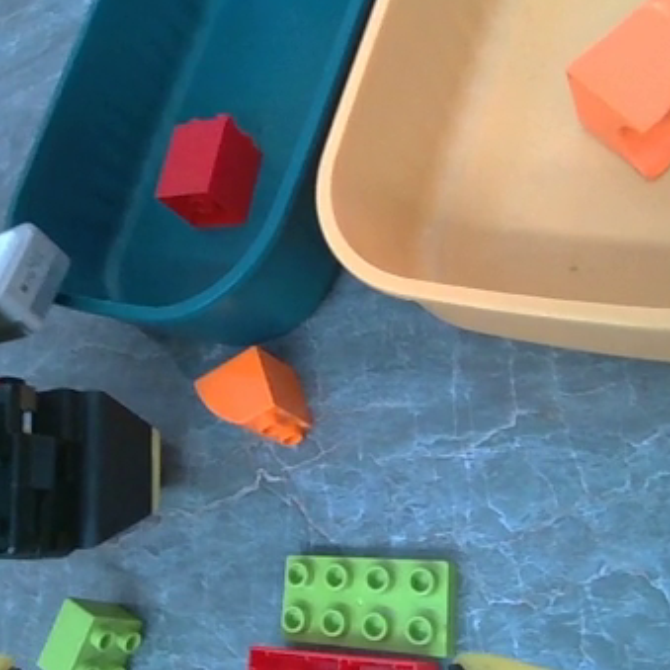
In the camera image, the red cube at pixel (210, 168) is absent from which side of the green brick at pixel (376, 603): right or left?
right

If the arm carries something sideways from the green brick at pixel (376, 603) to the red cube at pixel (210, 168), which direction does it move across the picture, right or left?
left

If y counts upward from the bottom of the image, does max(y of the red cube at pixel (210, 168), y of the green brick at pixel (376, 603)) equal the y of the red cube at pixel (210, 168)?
yes

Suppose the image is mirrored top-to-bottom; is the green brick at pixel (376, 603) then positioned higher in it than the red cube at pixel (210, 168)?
yes

